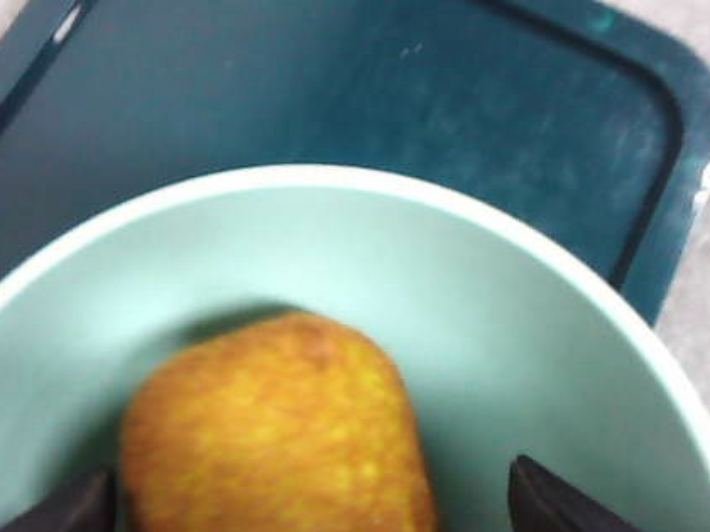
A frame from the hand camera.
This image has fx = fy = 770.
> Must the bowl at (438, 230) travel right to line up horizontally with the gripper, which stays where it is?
no
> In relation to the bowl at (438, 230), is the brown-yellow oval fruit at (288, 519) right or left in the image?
left
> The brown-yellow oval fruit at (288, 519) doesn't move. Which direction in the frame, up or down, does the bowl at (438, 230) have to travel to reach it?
down
